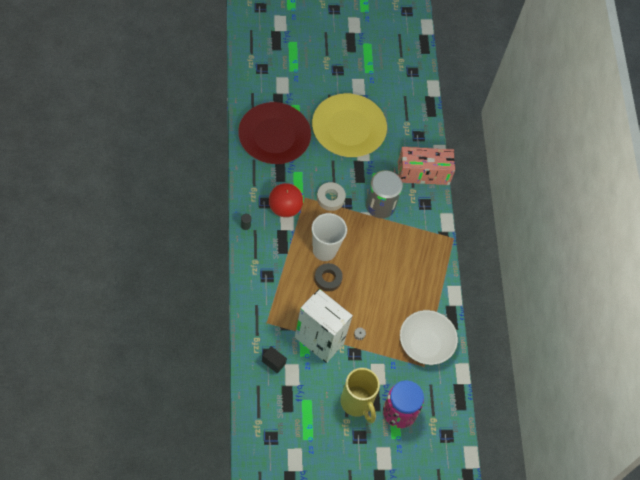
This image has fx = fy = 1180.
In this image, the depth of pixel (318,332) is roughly eight feet.
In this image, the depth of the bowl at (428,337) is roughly nine feet.
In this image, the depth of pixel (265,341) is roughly nine feet.
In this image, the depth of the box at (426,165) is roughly nine feet.
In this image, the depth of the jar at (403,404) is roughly eight feet.
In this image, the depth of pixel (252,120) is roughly ten feet.
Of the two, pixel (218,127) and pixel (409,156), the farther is pixel (218,127).
